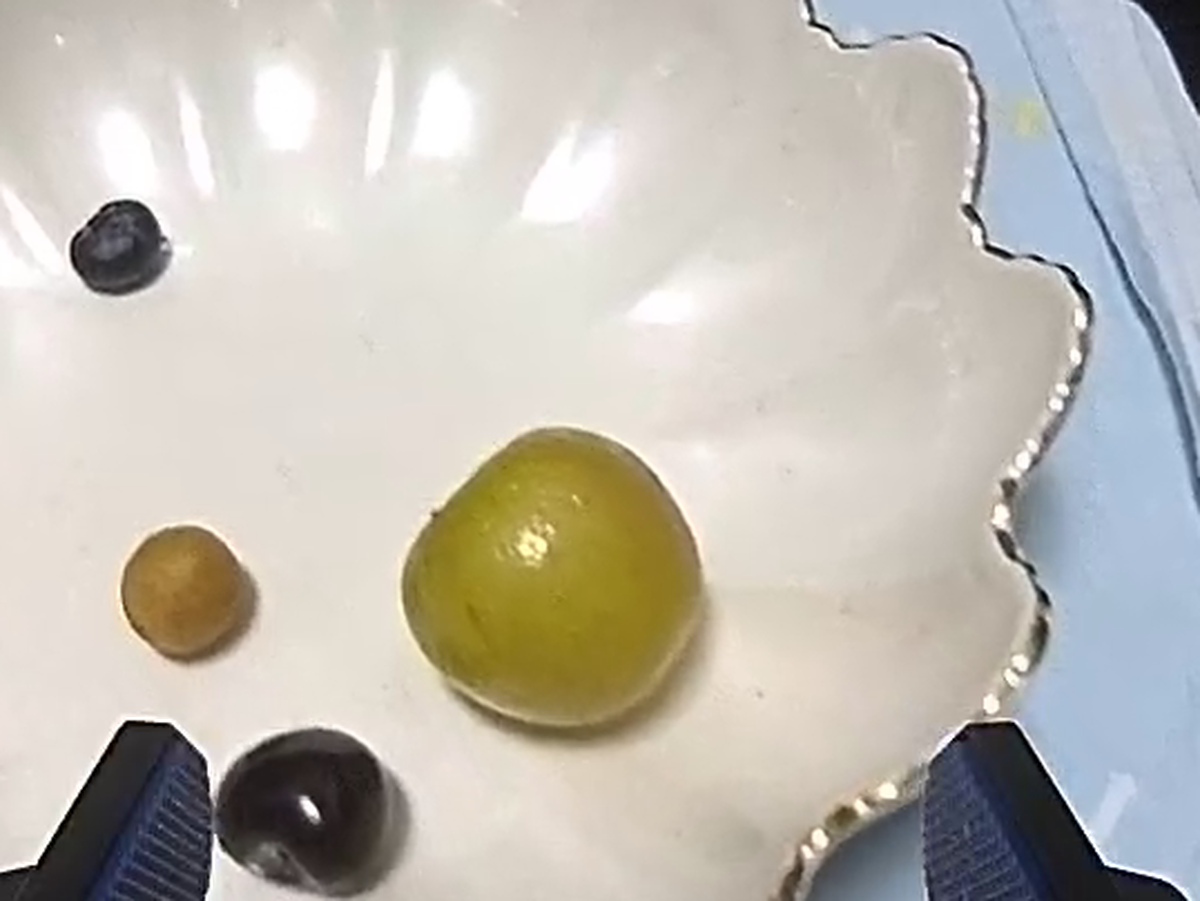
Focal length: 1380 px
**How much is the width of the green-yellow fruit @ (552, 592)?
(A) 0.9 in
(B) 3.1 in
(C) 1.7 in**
C

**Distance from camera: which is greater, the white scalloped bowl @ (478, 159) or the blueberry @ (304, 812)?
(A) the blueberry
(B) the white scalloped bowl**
B

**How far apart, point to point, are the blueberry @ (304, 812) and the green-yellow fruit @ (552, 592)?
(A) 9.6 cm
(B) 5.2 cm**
B

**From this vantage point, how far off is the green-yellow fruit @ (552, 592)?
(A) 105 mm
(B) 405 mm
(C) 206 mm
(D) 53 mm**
C

